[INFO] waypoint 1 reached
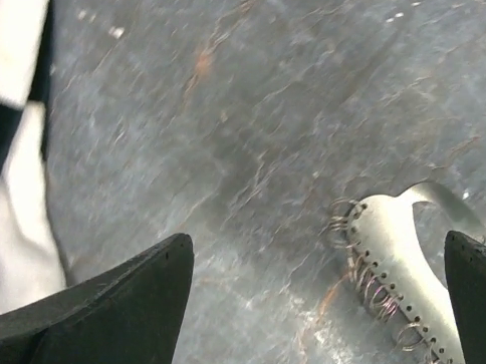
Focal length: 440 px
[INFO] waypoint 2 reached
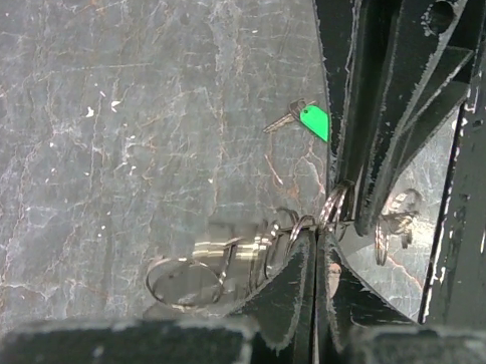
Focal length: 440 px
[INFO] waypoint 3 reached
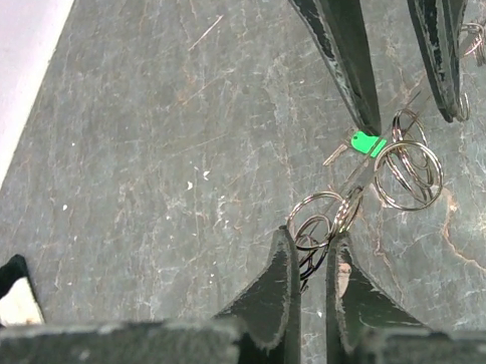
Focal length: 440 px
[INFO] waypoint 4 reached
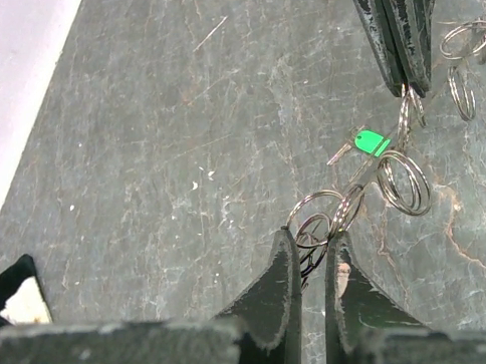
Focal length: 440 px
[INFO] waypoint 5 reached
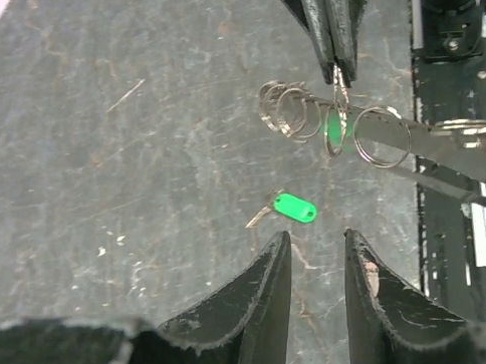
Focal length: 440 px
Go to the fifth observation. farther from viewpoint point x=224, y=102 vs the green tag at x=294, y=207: Point x=224, y=102
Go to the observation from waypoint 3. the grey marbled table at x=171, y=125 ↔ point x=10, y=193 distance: 28.6 cm
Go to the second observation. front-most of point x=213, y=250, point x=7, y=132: Point x=213, y=250
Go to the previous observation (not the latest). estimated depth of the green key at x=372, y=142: 43.9 cm
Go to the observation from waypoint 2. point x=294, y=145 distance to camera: 41.5 cm
